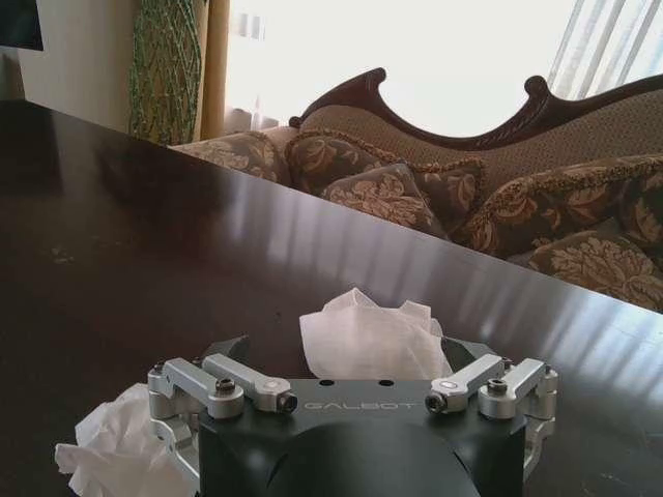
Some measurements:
I'd like to know which is nearer the camera: the point at (344,177) or the point at (456,67).
A) the point at (456,67)
B) the point at (344,177)
B) the point at (344,177)
I need to know which is nearer the camera, the point at (420,111) or the point at (70,178).
A) the point at (420,111)
B) the point at (70,178)
B) the point at (70,178)
Taking 2 metres as the threshold, is the point at (612,227) beyond it from the camera?
A) No
B) Yes
A) No
